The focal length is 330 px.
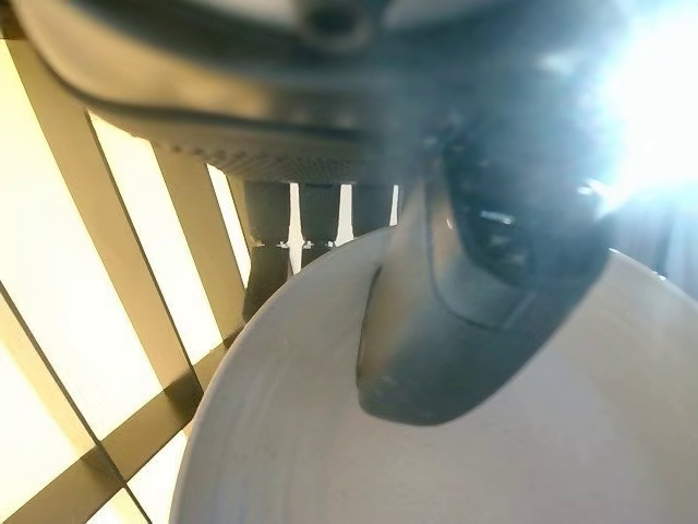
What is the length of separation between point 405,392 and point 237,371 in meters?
0.04

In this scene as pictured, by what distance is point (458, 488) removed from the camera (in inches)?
3.86

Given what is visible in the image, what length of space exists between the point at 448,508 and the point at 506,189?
0.09m

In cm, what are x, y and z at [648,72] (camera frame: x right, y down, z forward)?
(11.0, -7.9, 12.7)

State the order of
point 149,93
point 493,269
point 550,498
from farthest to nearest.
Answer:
point 550,498 → point 493,269 → point 149,93

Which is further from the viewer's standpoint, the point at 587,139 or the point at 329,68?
the point at 587,139

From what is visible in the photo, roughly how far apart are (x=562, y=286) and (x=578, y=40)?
0.188 feet

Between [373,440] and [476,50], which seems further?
[373,440]

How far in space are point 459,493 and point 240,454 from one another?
0.06m

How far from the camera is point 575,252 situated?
80mm

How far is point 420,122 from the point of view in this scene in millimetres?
68

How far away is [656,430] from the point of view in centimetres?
10.2

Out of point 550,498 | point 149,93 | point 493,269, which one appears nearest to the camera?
point 149,93

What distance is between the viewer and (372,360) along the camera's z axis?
0.09 meters

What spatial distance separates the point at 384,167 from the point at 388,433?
0.07m

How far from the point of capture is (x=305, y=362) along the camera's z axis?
9.6 cm

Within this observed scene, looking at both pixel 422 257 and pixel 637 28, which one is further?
pixel 637 28

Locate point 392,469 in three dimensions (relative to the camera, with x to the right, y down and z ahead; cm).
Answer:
(0.8, 5.3, 9.3)

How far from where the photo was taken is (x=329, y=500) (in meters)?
0.09

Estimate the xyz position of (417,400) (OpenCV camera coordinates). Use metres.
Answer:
(0.015, 0.033, 0.091)

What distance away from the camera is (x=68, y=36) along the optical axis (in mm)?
43

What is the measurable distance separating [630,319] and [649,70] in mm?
104

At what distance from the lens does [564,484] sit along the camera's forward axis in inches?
4.05
